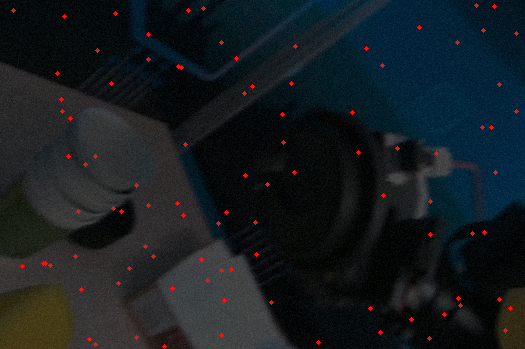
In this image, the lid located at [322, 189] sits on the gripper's right.
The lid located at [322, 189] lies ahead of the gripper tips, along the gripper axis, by 11.7 cm.
